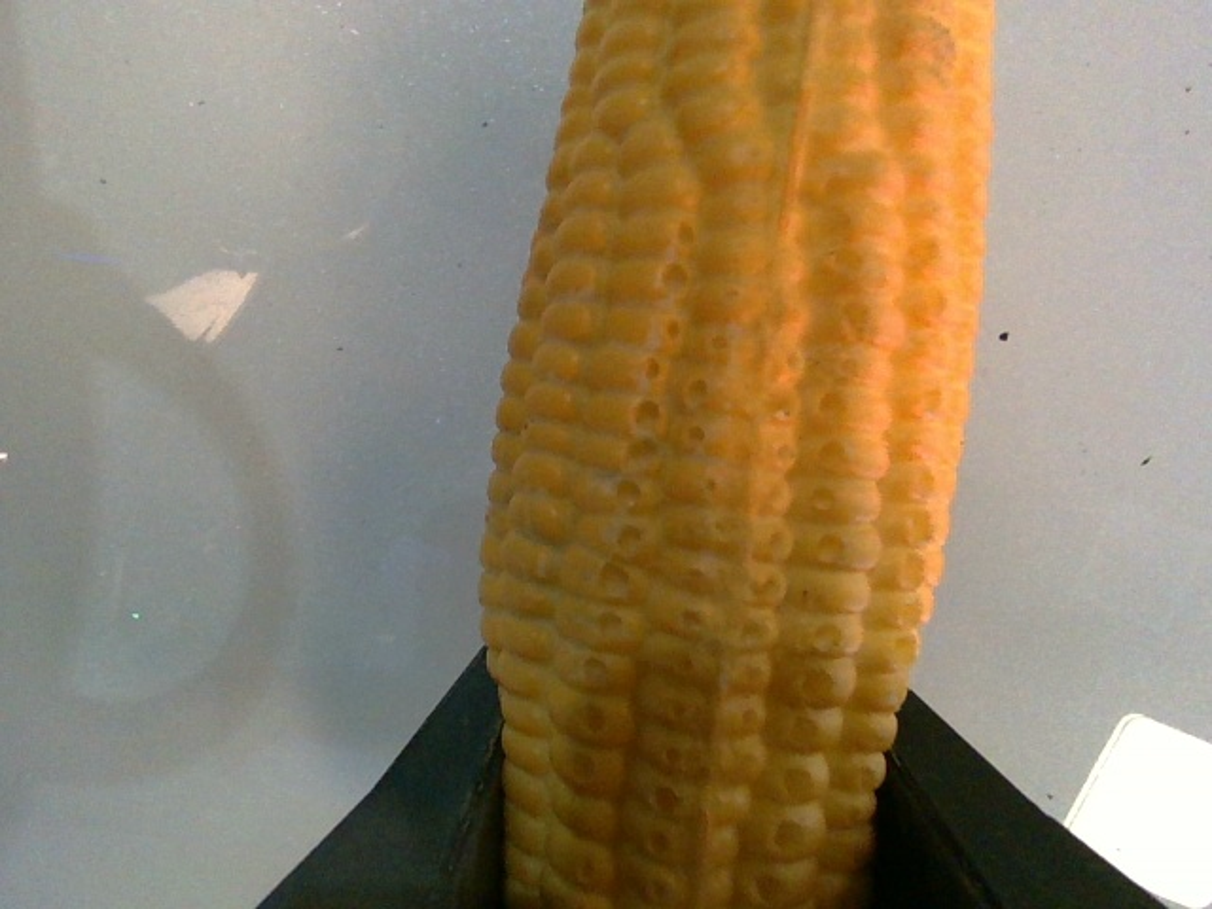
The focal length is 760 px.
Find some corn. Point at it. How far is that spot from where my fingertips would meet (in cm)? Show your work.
Where the fingertips would meet: pixel (665, 632), depth ≈ 10.0 cm
Corn: pixel (733, 379), depth ≈ 6.0 cm
Ahead = object depth − fingertip depth = 6.0 − 10.0 = -4.0 cm
Right of the fingertips ≈ 0.2 cm
Down from the fingertips ≈ -2.9 cm
Total distance = √(ahead² + right² + down²) = √((-4.0)² + 0.2² + (-2.9)²) = 4.9 cm
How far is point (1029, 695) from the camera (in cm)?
11.5
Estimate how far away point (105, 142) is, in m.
0.110
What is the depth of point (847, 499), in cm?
6.0
